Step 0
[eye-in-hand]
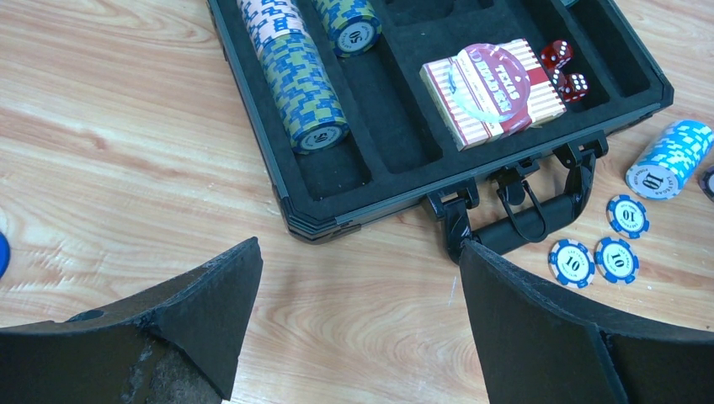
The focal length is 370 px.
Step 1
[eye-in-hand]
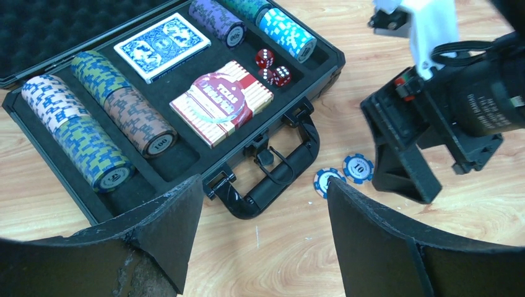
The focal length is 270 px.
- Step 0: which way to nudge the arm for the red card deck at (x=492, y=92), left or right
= right
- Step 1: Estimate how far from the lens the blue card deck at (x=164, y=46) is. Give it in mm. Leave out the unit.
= 308
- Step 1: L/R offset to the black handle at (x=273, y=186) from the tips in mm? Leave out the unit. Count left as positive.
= -7
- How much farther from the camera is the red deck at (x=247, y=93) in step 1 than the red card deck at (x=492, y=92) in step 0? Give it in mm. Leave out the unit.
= 39
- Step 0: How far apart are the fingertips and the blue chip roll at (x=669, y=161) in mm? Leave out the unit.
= 296
